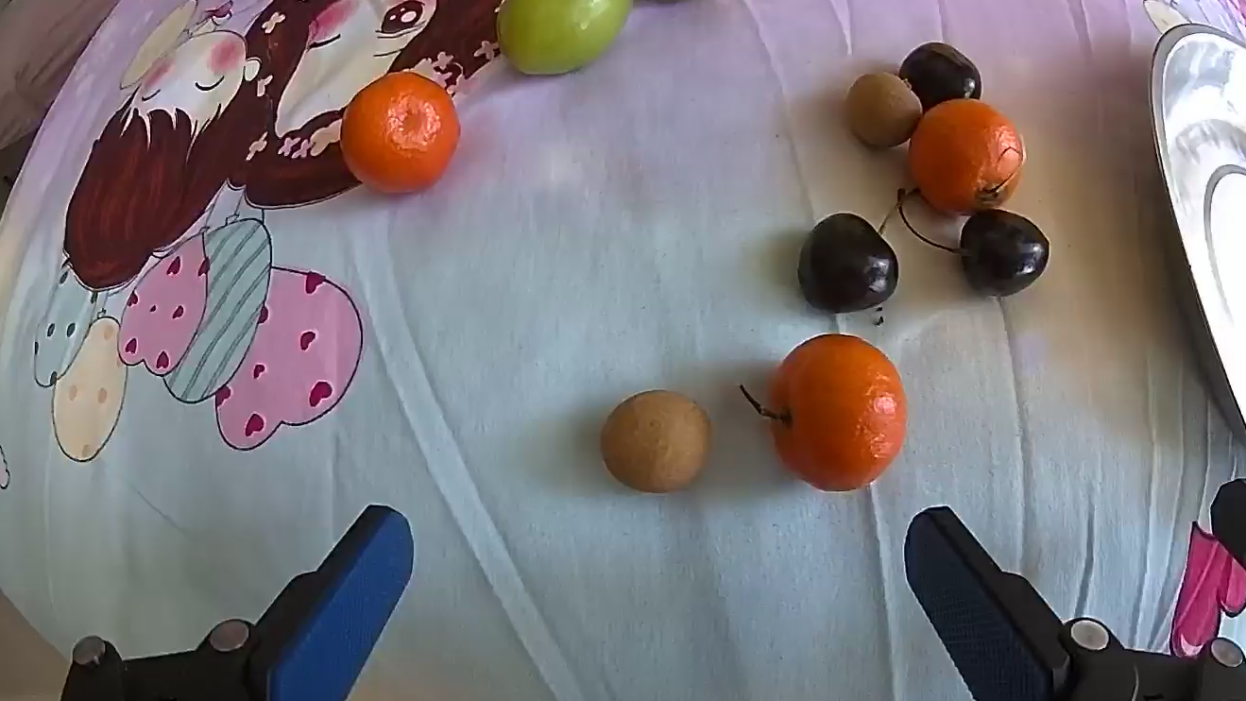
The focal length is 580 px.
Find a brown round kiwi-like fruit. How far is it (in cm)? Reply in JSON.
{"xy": [657, 435], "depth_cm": 13.5}
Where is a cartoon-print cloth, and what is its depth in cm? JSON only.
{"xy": [221, 350], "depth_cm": 17.0}
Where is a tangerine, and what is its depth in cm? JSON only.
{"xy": [400, 132], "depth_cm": 16.0}
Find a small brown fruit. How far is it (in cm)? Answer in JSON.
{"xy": [882, 103], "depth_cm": 16.3}
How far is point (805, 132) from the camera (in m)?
0.179
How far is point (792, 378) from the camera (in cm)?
13.3
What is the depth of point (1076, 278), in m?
0.157
